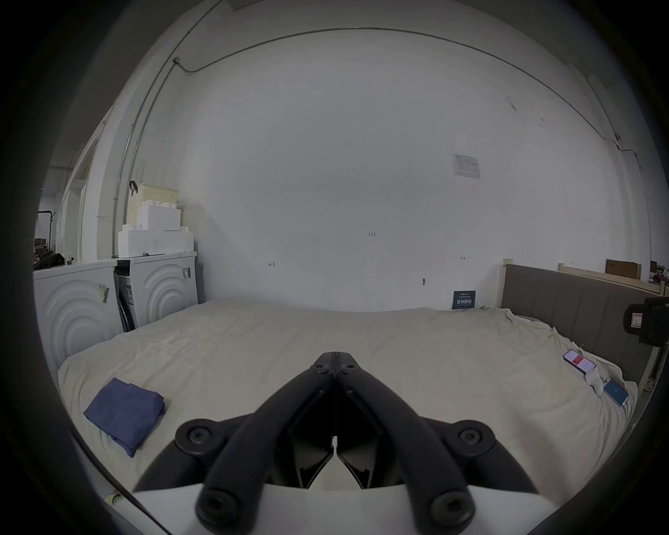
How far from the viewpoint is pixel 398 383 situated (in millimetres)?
473

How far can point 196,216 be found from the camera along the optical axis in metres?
1.31

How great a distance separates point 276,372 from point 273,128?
1507 millimetres

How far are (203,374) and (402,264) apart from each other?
3.691 feet

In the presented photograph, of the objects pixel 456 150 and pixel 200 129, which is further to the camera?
pixel 200 129

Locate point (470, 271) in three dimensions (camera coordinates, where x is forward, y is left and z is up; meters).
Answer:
(1.105, -0.888, -0.021)

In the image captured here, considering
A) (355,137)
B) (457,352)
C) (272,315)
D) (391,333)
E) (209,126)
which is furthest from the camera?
(209,126)

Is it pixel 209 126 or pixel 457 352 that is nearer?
pixel 457 352

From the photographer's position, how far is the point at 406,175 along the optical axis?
1.10m

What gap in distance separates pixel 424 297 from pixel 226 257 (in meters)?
1.39

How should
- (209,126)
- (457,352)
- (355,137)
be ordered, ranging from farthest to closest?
(209,126) > (355,137) > (457,352)

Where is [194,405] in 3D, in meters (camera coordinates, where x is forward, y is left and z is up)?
(0.320, 0.340, -0.335)

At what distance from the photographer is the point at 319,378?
3.27 inches

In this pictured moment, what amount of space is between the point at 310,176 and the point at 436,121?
0.98 meters

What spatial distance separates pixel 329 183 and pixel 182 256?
1.10 meters

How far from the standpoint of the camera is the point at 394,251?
3.800 feet

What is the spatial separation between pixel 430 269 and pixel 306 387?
1.23 meters

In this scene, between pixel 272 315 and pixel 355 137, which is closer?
pixel 272 315

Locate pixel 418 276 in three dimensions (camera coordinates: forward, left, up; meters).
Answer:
(1.154, -0.515, -0.052)

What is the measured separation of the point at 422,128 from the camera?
1.04 metres

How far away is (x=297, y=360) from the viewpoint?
0.60 meters

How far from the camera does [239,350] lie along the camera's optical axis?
0.62m

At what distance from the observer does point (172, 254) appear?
0.98 m
